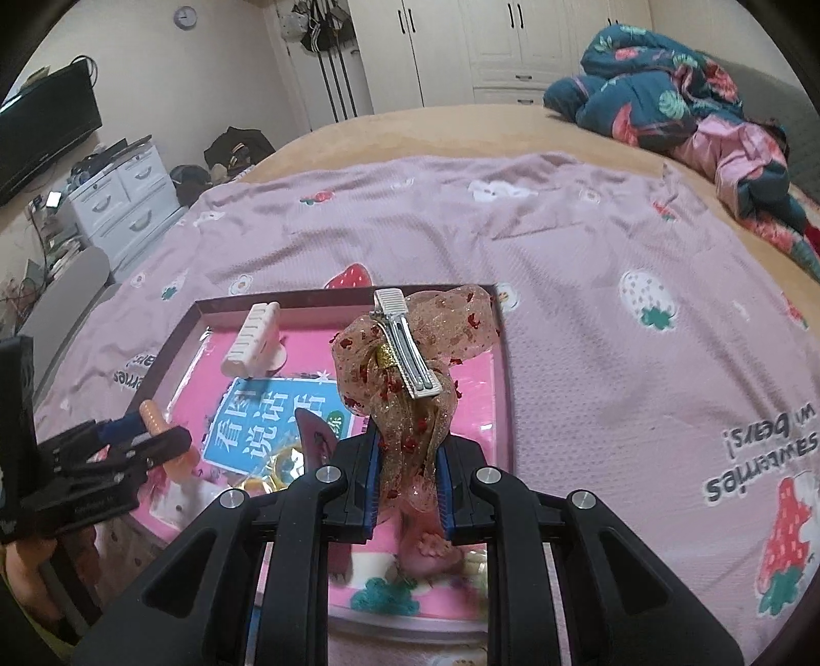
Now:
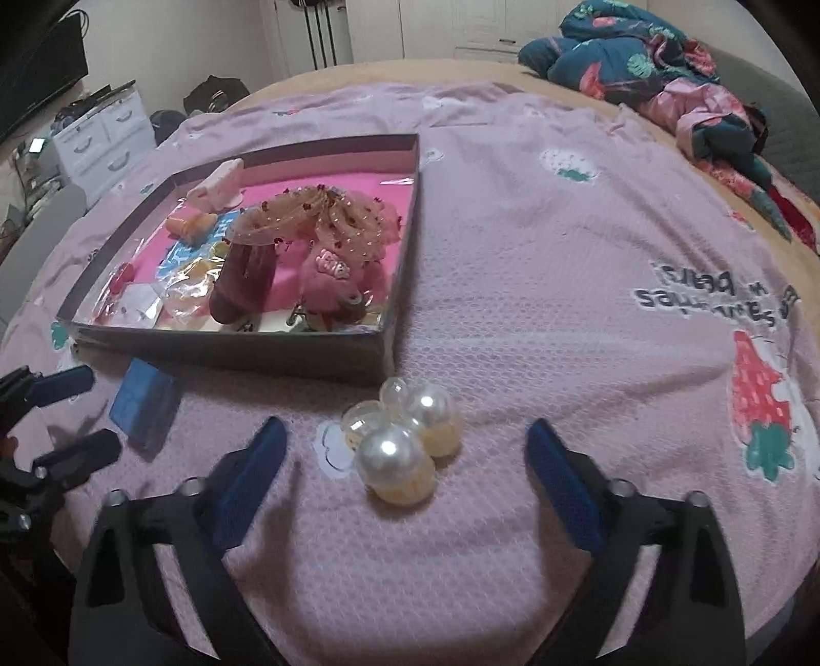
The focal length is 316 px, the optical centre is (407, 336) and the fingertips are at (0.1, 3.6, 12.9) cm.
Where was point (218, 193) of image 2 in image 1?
[256, 360]
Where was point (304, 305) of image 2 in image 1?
[400, 561]
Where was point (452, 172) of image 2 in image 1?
[534, 337]
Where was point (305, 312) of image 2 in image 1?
[402, 567]
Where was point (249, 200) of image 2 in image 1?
[295, 360]
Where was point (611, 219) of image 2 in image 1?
[696, 388]
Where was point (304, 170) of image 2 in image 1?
[354, 316]
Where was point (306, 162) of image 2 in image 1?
[355, 310]
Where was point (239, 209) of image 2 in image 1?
[286, 375]
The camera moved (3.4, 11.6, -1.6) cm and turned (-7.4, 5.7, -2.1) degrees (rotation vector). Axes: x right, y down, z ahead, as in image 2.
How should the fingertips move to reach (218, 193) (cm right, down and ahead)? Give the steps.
Same point in image 1: (256, 360)
Lens distortion: too large to triangulate
Estimated depth: about 22.7 cm
Right of the camera: about -17.2 cm
Down from the camera: about -13.0 cm
Offset = (right, down, depth) - fingertips = (-17.2, -13.0, 22.7) - (0.1, 3.6, 12.9) = (-17.3, -16.6, 9.8) cm
Between the fingers? no
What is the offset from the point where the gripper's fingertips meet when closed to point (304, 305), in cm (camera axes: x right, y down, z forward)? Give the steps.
Same point in image 1: (400, 561)
Lens distortion: too large to triangulate
Estimated depth: about 15.3 cm
Right of the camera: about -5.2 cm
Down from the camera: about -1.6 cm
Offset = (right, down, depth) - fingertips = (-5.2, -1.6, 15.3) - (0.1, 3.6, 12.9) = (-5.3, -5.2, 2.4) cm
Between the fingers? no
